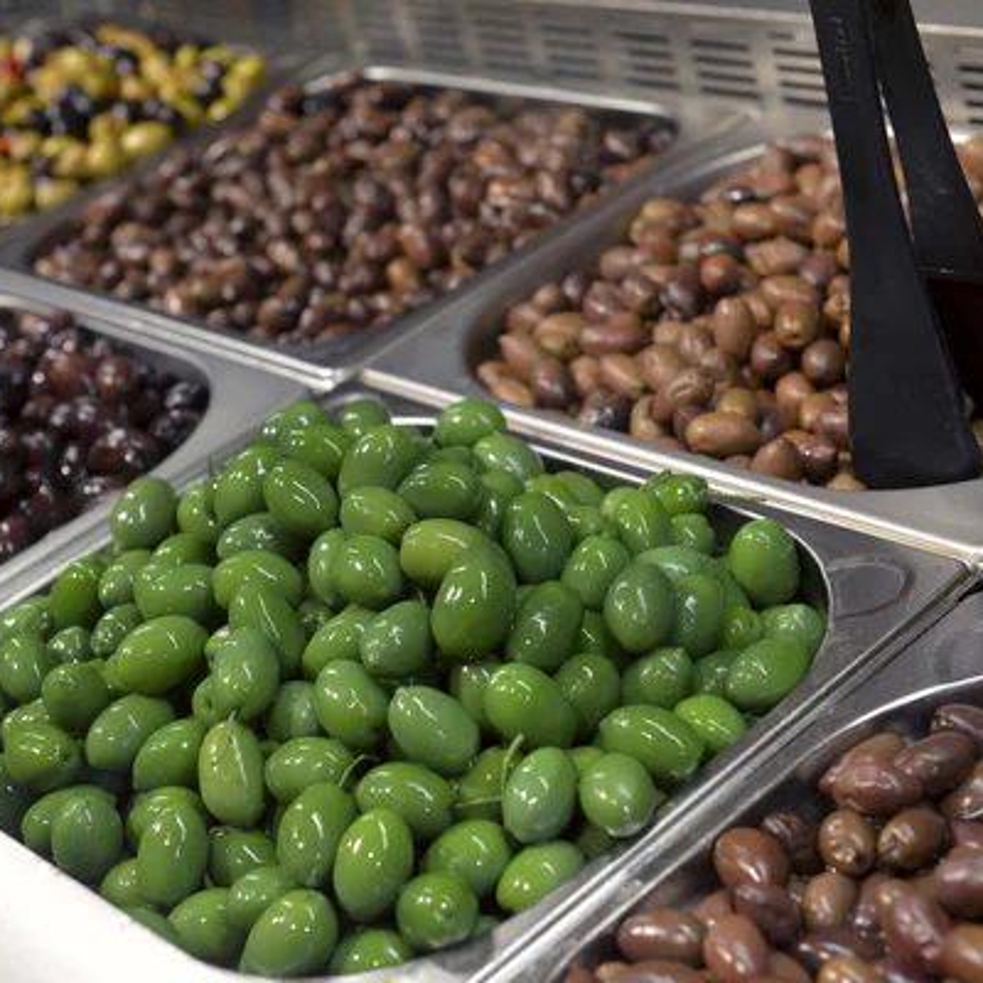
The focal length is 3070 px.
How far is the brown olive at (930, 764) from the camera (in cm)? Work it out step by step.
Endpoints: (921, 789), (971, 739)
Actual span: about 1.7 cm
Apparent span = sqrt((971 - 921)^2 + (789 - 739)^2) = 71 px
Depth = focal length * actual span / apparent span = 3070 * 1.7 / 71 = 73.5 cm
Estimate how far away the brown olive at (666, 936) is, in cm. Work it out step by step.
Endpoints: (617, 932), (703, 938)
Actual span: about 2.0 cm
Apparent span = sqrt((703 - 617)^2 + (938 - 932)^2) = 86 px
Depth = focal length * actual span / apparent span = 3070 * 2.0 / 86 = 71.4 cm
